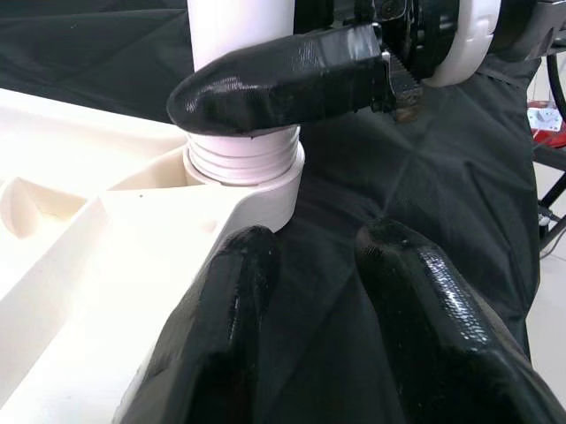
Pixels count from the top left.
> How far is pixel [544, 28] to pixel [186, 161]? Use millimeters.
143 millimeters.
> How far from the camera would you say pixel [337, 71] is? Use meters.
0.109 meters.
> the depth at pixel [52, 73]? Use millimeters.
236 millimeters.
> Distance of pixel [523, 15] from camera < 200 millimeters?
Yes.
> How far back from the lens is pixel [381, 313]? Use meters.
0.079 meters.
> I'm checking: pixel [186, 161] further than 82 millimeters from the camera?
Yes.
